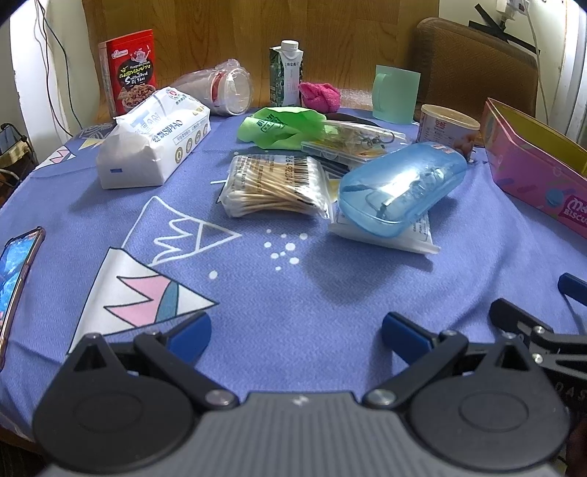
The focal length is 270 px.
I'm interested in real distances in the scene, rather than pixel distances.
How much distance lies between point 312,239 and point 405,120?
35.8 cm

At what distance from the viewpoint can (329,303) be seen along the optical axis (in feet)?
0.52

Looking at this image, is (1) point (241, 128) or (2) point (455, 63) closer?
(1) point (241, 128)

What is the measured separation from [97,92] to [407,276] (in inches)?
29.70

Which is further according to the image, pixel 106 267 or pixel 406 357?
pixel 106 267

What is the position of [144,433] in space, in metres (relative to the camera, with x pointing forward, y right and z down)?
(0.041, -0.033, 0.039)

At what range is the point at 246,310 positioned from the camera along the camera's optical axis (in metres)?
0.15

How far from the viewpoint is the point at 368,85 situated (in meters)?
0.48

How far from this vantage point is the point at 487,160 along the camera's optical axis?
1.051 ft

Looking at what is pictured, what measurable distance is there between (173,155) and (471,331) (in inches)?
11.85

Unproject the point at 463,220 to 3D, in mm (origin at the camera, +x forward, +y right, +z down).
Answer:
(214, 147, -28)

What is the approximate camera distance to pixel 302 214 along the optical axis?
21.3 centimetres

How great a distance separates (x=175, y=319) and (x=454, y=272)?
0.19 metres

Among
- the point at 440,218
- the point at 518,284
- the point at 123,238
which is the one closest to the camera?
the point at 518,284

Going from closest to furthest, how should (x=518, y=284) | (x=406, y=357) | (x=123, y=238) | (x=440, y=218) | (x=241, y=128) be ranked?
(x=406, y=357) → (x=518, y=284) → (x=123, y=238) → (x=440, y=218) → (x=241, y=128)

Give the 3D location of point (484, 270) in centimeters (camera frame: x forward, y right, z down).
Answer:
(17.2, 13.9, 1.4)

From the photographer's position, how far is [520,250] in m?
0.19

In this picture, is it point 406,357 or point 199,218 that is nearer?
point 406,357

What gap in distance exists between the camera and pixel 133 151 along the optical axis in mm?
213

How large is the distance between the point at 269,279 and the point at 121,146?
200mm

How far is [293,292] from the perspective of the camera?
0.540 feet

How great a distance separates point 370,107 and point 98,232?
49.7cm

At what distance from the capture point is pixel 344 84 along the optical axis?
48.7 centimetres
